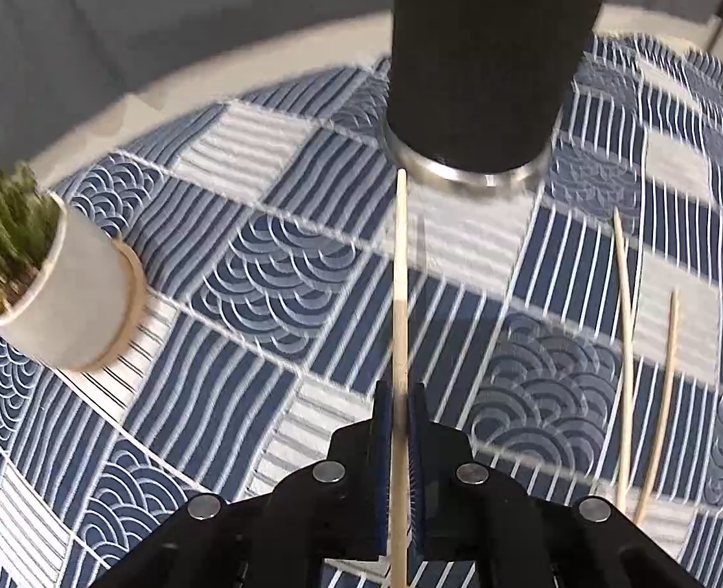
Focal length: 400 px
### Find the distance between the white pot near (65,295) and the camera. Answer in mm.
140 millimetres or so.

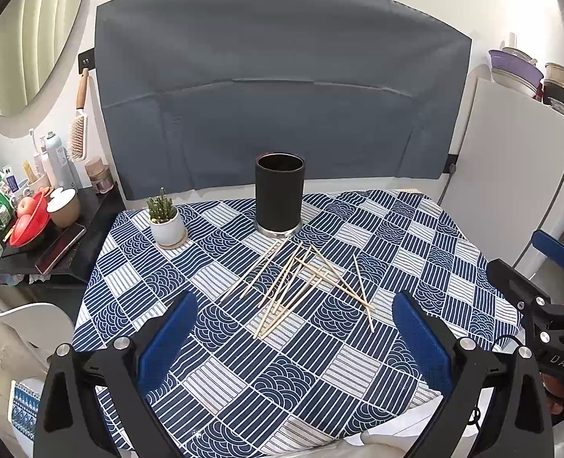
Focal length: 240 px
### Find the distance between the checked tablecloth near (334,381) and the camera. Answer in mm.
305 millimetres or so.

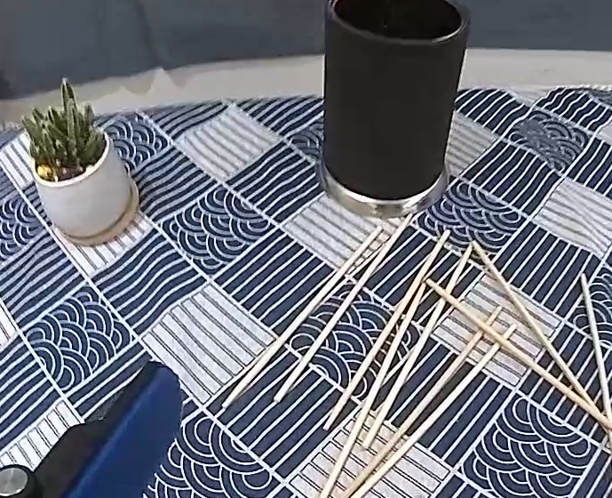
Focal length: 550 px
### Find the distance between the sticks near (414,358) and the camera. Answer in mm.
370 millimetres or so.

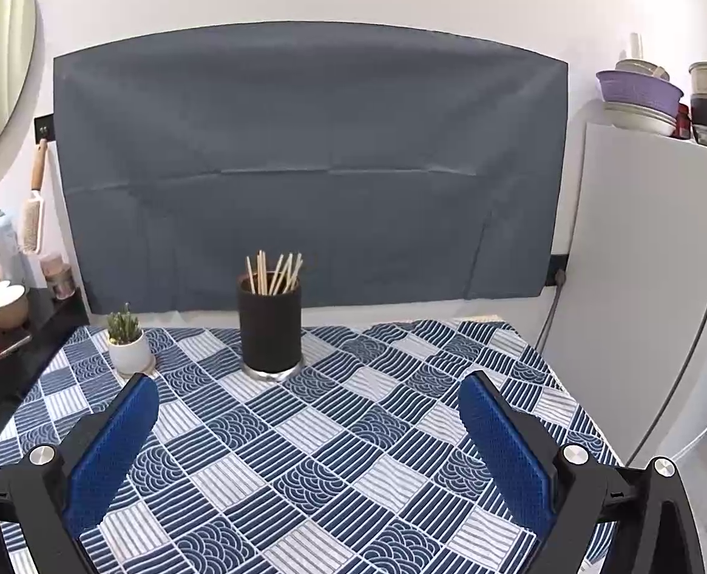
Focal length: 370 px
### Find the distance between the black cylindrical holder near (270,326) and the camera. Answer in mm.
584 millimetres or so.

